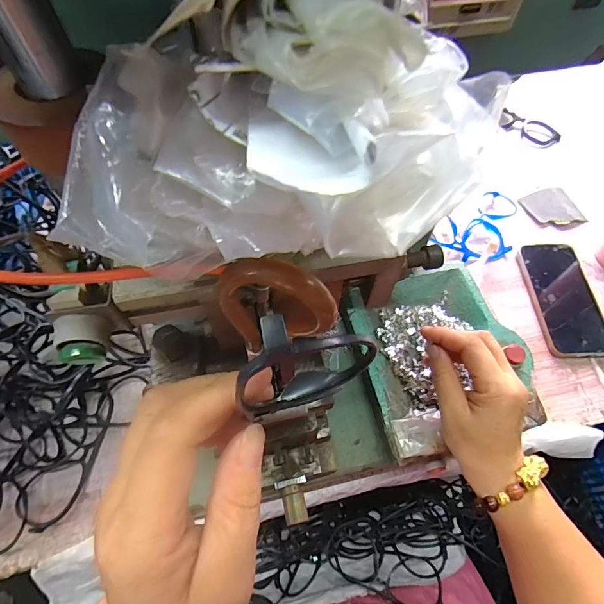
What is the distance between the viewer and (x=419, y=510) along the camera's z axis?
52.0cm

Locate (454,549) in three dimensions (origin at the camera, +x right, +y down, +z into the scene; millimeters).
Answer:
(202, 327, 498)

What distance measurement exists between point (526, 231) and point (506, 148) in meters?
0.217

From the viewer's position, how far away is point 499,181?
639 mm

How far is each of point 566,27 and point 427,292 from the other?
27.2 centimetres

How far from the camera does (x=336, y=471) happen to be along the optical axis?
34.8 cm

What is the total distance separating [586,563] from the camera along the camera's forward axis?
27.5 centimetres

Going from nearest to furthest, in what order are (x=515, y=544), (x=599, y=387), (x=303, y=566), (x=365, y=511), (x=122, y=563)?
1. (x=122, y=563)
2. (x=515, y=544)
3. (x=599, y=387)
4. (x=303, y=566)
5. (x=365, y=511)

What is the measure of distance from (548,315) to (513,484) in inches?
10.53

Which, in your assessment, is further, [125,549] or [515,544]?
[515,544]

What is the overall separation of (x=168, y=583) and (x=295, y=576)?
413 mm

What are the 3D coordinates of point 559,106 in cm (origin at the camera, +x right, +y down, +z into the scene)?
(71.0, -53.6, 104.9)

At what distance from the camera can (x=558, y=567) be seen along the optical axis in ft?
0.887

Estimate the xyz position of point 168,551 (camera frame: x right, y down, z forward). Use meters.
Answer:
(-0.048, 0.089, 0.138)

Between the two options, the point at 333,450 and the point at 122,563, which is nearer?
the point at 122,563

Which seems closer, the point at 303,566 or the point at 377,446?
the point at 377,446

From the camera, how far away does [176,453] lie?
0.139 m

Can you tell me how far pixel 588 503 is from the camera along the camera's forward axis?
871 millimetres

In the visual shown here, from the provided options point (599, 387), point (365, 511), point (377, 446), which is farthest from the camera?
point (365, 511)

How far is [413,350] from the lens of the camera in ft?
1.292

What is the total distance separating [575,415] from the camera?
16.34 inches

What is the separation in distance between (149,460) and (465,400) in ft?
0.818

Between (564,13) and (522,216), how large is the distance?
16.48 inches
